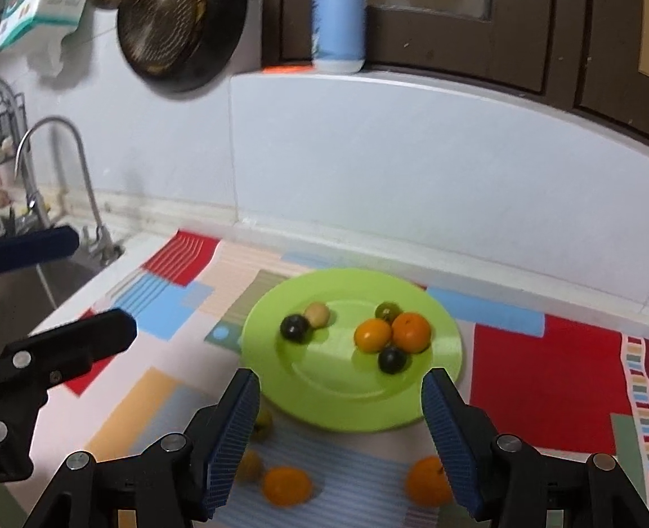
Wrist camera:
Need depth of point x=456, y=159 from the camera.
Estimated at 33.6 cm.

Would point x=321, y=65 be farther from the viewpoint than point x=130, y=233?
No

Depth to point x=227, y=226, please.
Maybe 47.8 cm.

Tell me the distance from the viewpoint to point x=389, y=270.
Somewhere near 42.0 cm.

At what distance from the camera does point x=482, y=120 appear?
About 30.4 cm from the camera.

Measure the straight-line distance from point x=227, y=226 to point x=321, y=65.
Roughly 25.3 cm in a straight line.

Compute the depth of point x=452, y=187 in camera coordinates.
That's 35.4 cm.

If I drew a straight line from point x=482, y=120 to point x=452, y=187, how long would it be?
The distance is about 8.2 cm.

